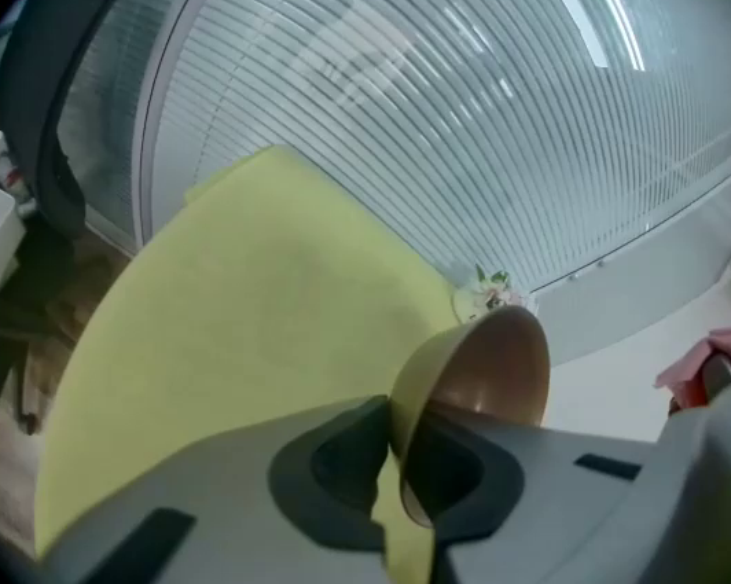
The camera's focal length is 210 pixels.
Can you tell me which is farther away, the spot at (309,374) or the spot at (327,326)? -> The spot at (327,326)
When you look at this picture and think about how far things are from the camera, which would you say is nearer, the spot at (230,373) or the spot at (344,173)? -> The spot at (230,373)
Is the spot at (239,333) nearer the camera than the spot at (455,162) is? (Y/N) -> Y
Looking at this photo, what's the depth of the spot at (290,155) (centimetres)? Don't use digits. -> Thirty-three centimetres
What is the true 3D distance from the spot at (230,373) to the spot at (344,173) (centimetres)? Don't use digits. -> Thirty-eight centimetres
